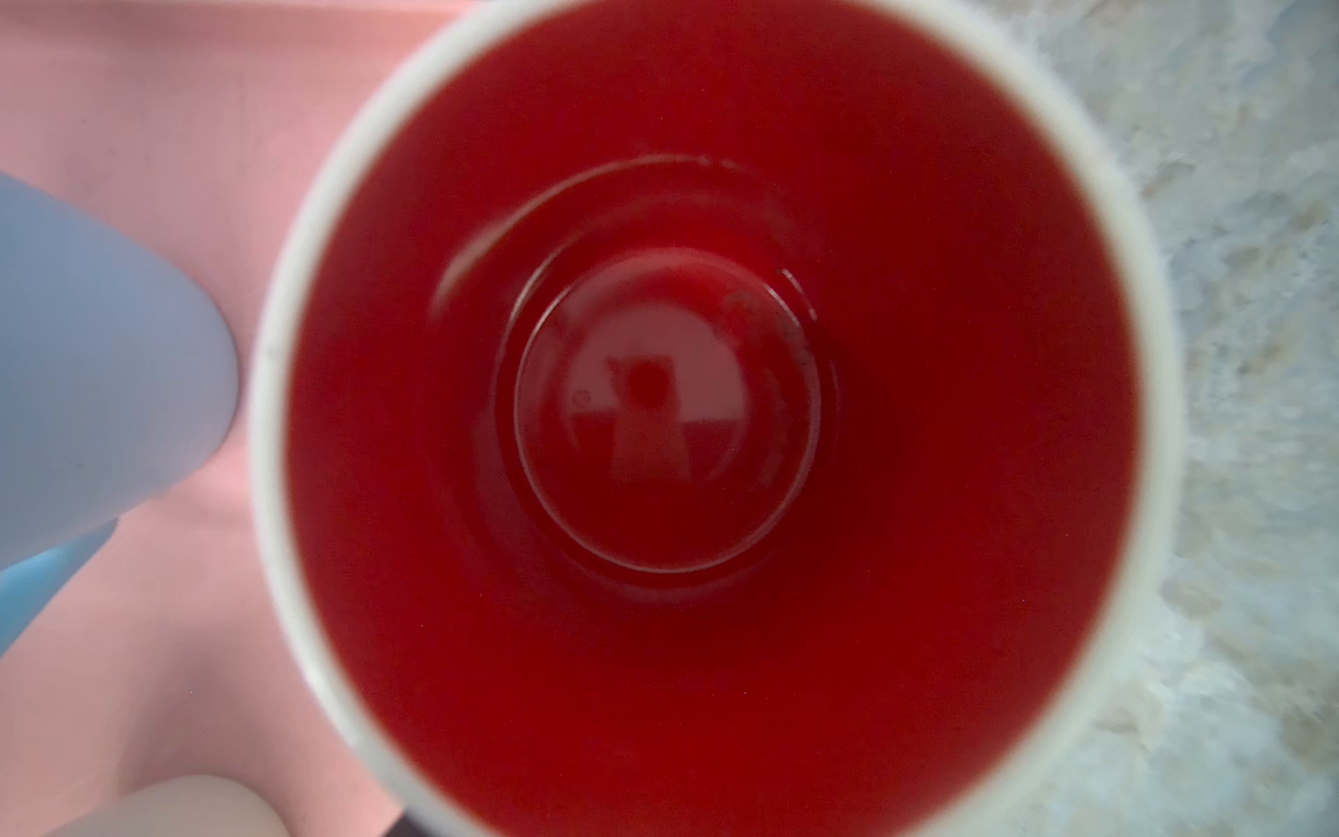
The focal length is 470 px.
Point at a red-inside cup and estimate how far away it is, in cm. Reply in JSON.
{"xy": [718, 399], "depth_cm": 11.6}
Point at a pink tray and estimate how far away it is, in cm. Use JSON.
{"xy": [174, 111], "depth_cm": 12.4}
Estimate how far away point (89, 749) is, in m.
0.137
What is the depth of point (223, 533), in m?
0.132
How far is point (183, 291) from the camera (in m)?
0.114
